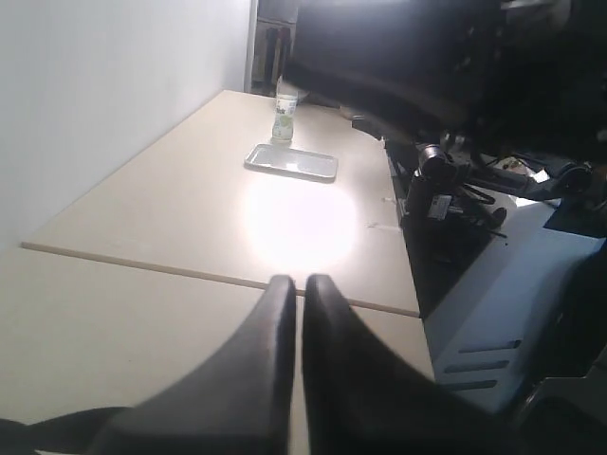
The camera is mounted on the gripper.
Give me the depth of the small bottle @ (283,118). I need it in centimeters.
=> About 88.9 centimeters.
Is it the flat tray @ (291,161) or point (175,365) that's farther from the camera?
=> The flat tray @ (291,161).
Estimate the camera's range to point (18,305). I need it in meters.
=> About 0.433 meters.
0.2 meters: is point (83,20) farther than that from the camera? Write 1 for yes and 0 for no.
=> 1
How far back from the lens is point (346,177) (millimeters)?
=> About 804 millimeters.
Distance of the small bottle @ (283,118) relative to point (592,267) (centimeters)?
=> About 56.8 centimeters.
